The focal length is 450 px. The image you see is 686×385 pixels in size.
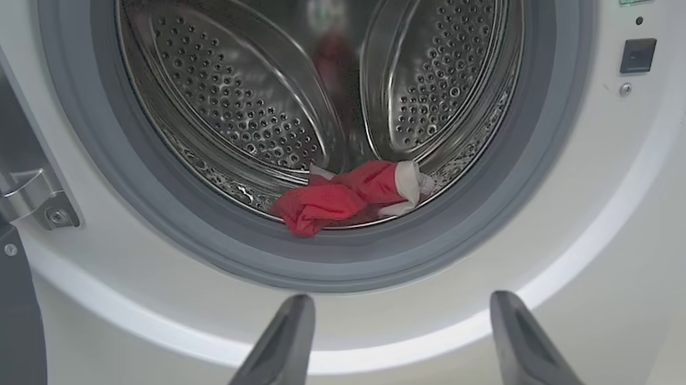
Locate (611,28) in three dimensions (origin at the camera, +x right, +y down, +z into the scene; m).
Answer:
(0.168, -0.103, 0.276)

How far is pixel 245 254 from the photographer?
12.78 inches

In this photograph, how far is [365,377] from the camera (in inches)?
12.67

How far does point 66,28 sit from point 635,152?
360 mm

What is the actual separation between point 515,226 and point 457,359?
11.1 cm

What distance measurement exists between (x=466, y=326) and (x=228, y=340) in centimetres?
18.3

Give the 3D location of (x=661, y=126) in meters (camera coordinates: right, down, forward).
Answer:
(0.220, -0.048, 0.292)

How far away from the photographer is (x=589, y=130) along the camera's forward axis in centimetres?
30.2

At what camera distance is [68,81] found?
26.8 cm

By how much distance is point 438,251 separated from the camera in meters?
0.327

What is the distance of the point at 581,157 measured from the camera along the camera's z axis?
0.309 meters

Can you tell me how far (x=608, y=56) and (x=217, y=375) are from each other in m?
0.352

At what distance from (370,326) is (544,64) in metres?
0.223

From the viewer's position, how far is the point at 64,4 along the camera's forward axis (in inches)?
10.03

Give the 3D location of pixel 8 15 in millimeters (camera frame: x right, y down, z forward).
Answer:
(-166, -88, 250)

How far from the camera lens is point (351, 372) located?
32.0 centimetres

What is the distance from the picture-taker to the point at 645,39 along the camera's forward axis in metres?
0.276

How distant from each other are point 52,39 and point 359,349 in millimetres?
272
